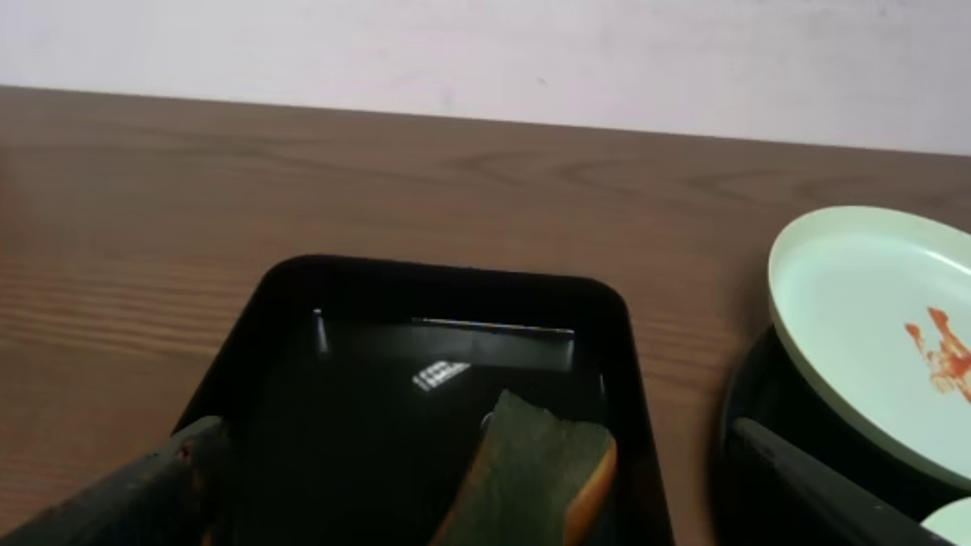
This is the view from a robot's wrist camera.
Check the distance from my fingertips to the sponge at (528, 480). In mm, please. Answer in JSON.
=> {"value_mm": 164}
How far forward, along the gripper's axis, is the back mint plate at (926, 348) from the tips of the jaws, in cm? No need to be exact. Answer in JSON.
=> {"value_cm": 20}
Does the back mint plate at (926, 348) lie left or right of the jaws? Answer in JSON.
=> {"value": "right"}
